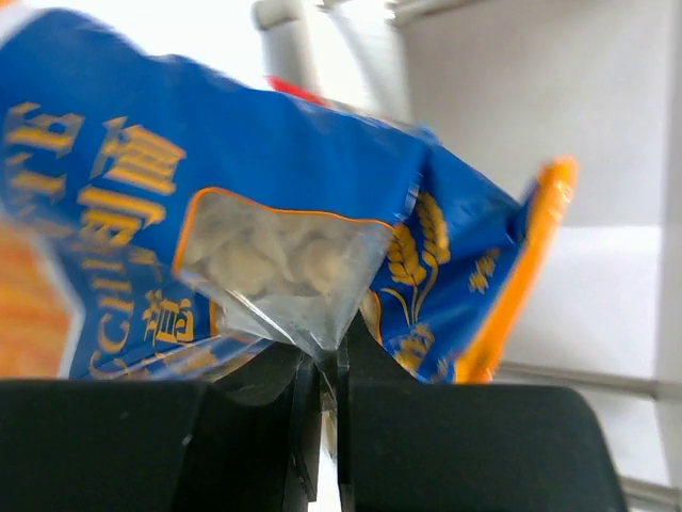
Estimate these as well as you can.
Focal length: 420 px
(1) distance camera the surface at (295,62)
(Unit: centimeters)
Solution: 39.0 centimeters
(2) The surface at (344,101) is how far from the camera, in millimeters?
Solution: 412 millimeters
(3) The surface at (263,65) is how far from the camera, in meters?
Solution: 0.395 meters
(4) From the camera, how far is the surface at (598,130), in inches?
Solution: 21.5 inches
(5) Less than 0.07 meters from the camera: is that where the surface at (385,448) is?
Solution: yes
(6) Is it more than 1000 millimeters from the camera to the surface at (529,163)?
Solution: no
